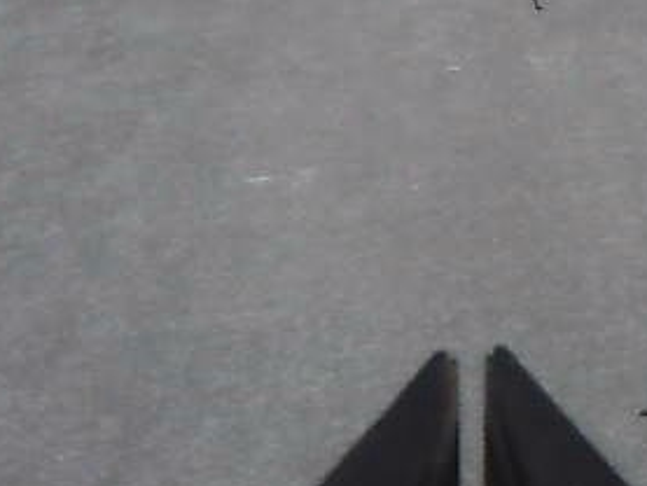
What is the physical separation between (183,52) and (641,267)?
0.228 meters

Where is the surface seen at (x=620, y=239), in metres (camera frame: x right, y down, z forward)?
(0.092, 0.000, 0.325)

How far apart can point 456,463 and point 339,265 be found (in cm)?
22.5

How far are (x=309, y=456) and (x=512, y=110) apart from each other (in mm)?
170

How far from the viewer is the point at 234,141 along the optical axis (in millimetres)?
396

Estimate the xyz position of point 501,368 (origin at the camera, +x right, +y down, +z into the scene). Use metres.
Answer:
(0.019, 0.014, 0.115)

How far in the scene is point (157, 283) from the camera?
0.338 meters

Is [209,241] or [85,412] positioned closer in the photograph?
[85,412]

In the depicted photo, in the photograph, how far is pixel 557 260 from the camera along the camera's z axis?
0.322m

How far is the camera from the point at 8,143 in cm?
41.4

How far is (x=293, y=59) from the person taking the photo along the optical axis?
44.2 centimetres

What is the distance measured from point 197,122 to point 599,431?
8.09 inches

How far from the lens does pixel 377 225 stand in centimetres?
34.7

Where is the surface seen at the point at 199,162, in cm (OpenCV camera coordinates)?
(-4.4, -2.9, 38.9)

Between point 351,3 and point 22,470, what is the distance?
265mm

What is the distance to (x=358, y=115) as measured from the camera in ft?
1.316

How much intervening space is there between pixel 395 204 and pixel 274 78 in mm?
104

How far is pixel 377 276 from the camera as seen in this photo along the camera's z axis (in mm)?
327

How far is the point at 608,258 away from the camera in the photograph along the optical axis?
1.048 ft
